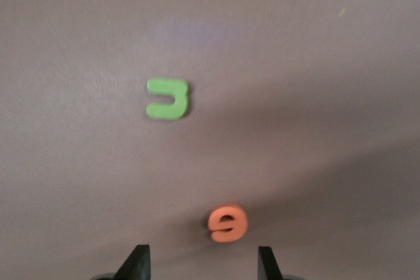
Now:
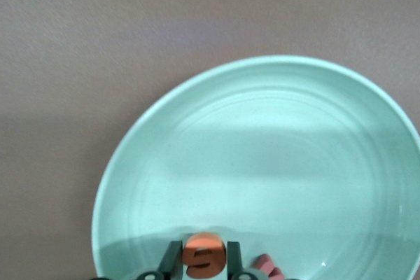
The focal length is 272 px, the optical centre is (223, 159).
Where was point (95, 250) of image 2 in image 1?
out of view
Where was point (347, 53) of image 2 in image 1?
out of view
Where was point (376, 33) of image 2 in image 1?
out of view
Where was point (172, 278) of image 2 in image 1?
on the gripper
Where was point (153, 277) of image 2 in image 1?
on the gripper
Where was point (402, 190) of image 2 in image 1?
out of view
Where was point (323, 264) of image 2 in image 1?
out of view
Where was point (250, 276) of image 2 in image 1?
on the gripper
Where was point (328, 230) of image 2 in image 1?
out of view
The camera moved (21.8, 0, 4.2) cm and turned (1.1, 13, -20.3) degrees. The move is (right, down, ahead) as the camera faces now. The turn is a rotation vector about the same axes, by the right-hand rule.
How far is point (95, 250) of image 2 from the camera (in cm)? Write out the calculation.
Match in image 1: out of view, so can't triangulate
Estimated depth: about 14.1 cm
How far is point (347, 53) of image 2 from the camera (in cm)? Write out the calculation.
Match in image 1: out of view, so can't triangulate
Estimated depth: about 16.4 cm
